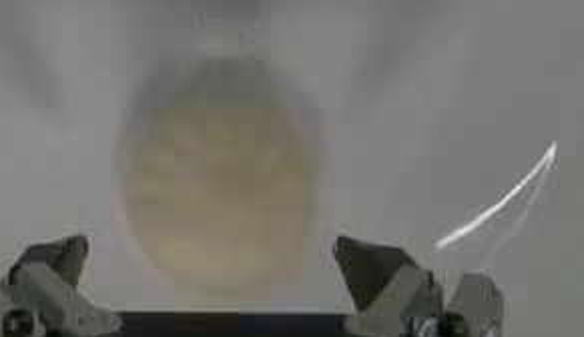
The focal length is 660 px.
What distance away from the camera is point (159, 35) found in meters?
0.272

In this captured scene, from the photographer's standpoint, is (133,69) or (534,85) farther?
(534,85)

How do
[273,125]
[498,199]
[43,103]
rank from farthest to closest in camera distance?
[498,199] > [273,125] > [43,103]

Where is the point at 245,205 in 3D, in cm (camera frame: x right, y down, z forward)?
(-2.1, 1.6, 29.6)

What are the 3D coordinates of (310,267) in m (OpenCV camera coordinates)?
(0.007, 0.044, 0.311)

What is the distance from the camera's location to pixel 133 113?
0.902 ft

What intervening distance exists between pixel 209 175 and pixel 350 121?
0.223ft

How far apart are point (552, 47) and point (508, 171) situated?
0.061 meters

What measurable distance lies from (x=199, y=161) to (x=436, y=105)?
11.2 centimetres

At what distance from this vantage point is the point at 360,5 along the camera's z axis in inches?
11.55

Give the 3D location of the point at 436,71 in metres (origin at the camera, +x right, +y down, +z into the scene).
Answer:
(0.064, -0.045, 0.309)

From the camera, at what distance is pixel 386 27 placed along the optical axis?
0.299 m

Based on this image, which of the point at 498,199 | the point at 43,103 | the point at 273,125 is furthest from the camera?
the point at 498,199

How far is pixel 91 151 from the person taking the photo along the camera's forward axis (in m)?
0.273

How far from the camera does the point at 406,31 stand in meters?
0.302

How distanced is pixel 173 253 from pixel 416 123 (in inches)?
4.91

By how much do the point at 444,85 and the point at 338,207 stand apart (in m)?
0.074

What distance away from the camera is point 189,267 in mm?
294

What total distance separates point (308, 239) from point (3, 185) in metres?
0.137

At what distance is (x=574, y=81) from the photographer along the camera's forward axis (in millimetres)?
330

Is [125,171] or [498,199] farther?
[498,199]

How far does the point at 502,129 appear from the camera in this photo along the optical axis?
0.324m
